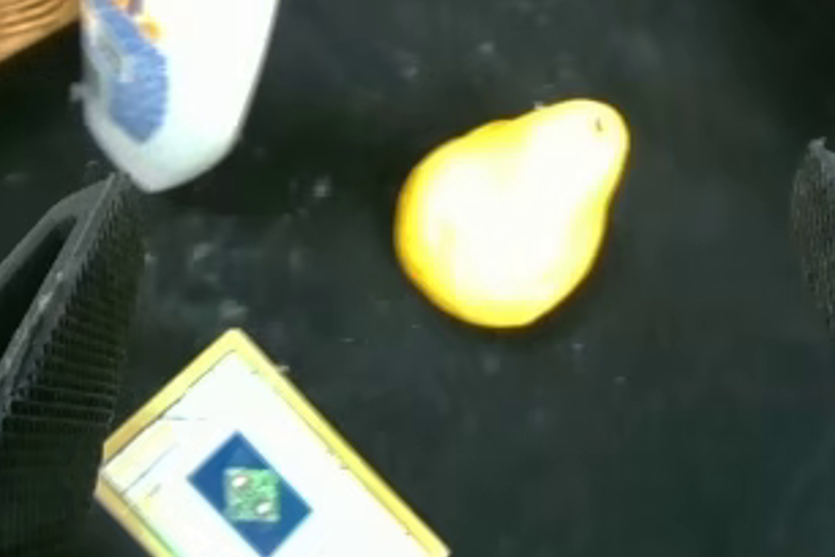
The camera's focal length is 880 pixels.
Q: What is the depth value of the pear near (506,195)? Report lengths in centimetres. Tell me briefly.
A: Along the camera's viewing axis, the pear near (506,195) is 27.8 cm out.
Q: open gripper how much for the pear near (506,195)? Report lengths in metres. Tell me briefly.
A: The span of the pear near (506,195) from edge to edge is 0.065 m.
